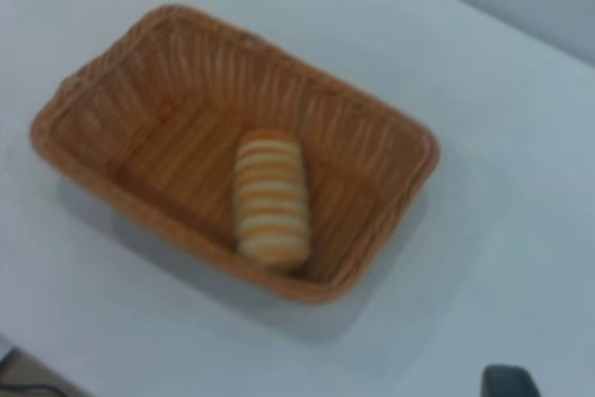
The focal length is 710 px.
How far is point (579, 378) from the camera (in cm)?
61.5
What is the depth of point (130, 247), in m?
0.63
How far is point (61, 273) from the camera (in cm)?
61.4
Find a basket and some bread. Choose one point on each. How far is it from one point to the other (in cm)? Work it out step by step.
Basket: pixel (290, 286), depth: about 54.2 cm
Bread: pixel (272, 198), depth: about 60.7 cm
Difference across the image: about 7.4 cm
Depth difference = 60.7 - 54.2 = 6.5 cm
Straight-line distance = sqrt(difference across the image^2 + depth difference^2) = sqrt(7.4^2 + 6.5^2) = 9.8 cm
